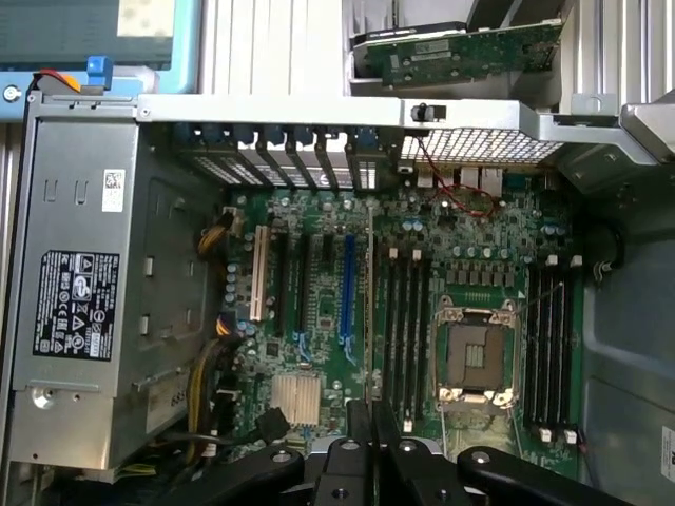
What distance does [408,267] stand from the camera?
14.80 inches

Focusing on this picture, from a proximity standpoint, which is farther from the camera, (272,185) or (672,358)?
(272,185)

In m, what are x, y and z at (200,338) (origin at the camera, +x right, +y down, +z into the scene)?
(-0.118, 0.071, 0.360)

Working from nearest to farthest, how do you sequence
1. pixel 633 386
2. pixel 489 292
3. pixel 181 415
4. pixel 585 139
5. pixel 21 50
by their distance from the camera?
1. pixel 585 139
2. pixel 633 386
3. pixel 181 415
4. pixel 489 292
5. pixel 21 50

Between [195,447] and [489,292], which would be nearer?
[195,447]

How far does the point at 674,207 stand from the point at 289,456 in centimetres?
28.4

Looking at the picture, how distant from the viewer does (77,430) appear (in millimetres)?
244

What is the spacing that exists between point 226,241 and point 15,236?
169 mm

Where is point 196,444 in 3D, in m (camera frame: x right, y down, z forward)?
(-0.104, 0.139, 0.307)

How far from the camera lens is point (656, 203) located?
0.893ft

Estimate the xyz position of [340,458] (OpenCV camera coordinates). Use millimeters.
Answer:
(1, 50, 103)

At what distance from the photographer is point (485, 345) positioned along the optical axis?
1.205 ft

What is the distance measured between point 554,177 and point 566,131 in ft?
0.387

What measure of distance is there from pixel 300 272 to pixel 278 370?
93 millimetres

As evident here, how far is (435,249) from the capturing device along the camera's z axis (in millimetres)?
378

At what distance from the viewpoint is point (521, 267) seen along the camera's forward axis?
370mm

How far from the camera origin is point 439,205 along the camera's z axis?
37.9 cm

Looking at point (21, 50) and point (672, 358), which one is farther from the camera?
point (21, 50)

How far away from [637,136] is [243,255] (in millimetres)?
310

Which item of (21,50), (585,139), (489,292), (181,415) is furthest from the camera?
(21,50)

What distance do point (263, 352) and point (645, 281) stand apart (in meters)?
0.310

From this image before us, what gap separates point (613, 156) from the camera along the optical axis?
25.5cm

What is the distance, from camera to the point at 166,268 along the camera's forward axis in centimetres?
29.3
